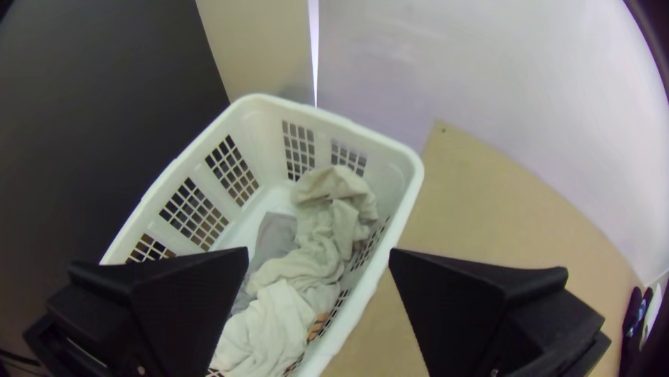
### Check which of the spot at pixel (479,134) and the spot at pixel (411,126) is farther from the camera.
the spot at pixel (411,126)

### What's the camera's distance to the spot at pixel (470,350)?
1.9 inches

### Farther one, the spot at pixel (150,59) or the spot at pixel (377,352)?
the spot at pixel (150,59)

